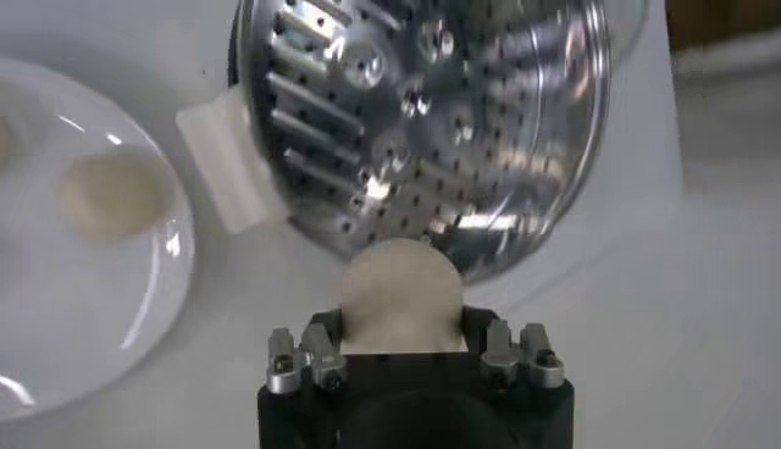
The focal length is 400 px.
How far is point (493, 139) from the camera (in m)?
0.385
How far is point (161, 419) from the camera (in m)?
0.446
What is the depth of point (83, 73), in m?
0.368
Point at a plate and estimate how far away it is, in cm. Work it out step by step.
Location: (93, 295)
Edge pixels: (97, 94), (97, 389)
Size in the image = 389 - 94 = 295 px
Physical size ≈ 28.6 cm
Distance from the camera = focal length · physical size / size in the image = 400 · 28.6 / 295 = 38.8 cm
